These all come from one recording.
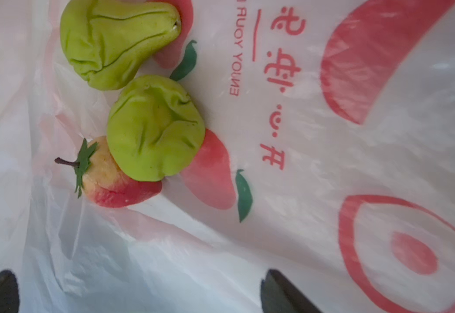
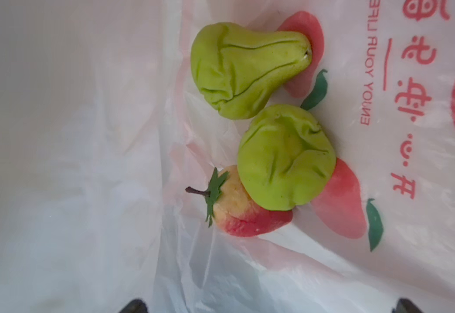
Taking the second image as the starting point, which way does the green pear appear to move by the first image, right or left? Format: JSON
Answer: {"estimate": "left"}
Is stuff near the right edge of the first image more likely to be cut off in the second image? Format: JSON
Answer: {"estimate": "yes"}
